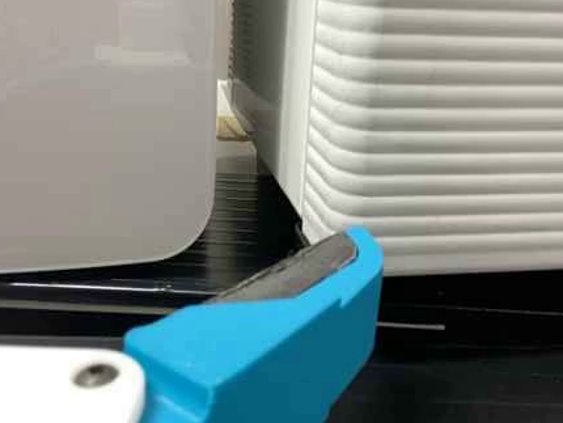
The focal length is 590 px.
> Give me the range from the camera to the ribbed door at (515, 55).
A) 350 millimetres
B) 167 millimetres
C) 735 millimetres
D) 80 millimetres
B) 167 millimetres
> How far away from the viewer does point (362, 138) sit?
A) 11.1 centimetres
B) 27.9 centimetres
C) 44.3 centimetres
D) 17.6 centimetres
D) 17.6 centimetres
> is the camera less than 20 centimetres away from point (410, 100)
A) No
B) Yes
B) Yes
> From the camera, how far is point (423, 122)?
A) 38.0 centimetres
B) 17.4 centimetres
B) 17.4 centimetres
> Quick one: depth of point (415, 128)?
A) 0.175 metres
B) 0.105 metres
A) 0.175 metres
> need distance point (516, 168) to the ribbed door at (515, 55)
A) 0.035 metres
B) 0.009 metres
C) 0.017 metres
A) 0.035 metres
